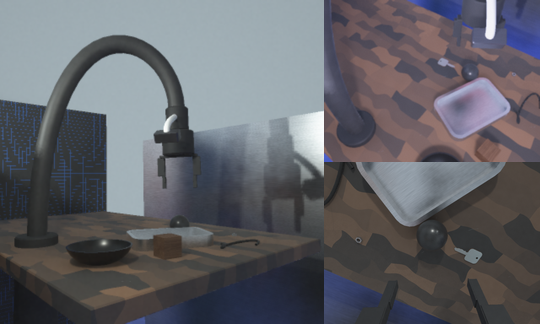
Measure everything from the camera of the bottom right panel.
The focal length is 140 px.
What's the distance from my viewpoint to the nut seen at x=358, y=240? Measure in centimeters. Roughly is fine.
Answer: 24
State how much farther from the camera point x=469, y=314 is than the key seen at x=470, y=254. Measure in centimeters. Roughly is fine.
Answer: 8
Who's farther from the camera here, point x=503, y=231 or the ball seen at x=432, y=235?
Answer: point x=503, y=231
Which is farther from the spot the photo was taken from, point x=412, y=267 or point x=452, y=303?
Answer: point x=452, y=303
